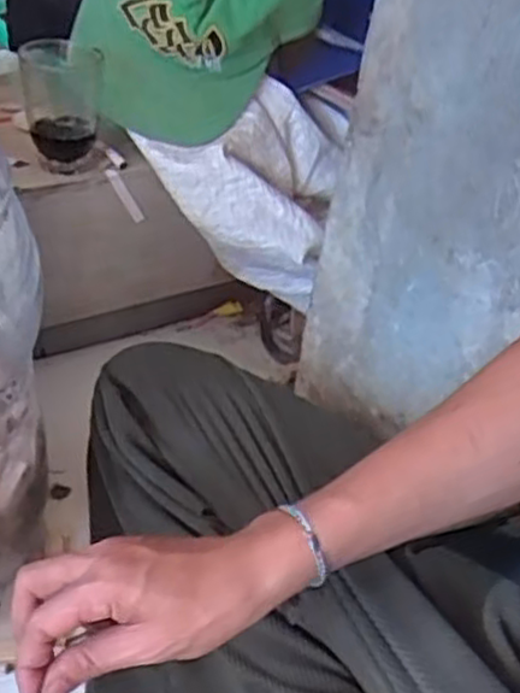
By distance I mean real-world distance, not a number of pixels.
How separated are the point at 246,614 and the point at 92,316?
0.469 meters

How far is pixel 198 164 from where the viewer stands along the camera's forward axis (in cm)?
74.0

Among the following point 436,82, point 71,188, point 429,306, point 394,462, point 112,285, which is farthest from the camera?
point 112,285

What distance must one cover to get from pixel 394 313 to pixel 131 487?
0.252 meters

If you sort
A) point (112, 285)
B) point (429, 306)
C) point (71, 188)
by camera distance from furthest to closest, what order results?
point (112, 285), point (71, 188), point (429, 306)

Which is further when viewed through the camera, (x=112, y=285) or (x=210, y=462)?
(x=112, y=285)

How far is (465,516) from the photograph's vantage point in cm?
45.5

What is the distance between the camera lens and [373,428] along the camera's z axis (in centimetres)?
71.5

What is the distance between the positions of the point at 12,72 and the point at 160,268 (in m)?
0.255

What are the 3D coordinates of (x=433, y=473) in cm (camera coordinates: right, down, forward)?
(9.4, 7.0, 44.0)

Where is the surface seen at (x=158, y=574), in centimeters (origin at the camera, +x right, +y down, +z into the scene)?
(-5.3, 11.9, 41.0)

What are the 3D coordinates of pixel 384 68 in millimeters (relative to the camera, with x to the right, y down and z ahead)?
(89, -199, 608)

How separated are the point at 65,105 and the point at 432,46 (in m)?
0.328

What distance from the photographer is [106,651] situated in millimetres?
414

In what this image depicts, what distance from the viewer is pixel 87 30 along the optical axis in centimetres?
73.0

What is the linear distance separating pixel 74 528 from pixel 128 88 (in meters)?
0.387

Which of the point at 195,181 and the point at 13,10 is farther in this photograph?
the point at 13,10

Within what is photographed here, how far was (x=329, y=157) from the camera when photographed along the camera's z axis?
830mm

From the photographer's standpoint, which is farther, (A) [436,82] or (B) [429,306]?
(B) [429,306]

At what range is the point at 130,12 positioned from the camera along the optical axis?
2.357 ft

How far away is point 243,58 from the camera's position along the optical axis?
74.5 cm

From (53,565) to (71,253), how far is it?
0.402 metres

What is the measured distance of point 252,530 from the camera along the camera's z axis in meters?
0.444
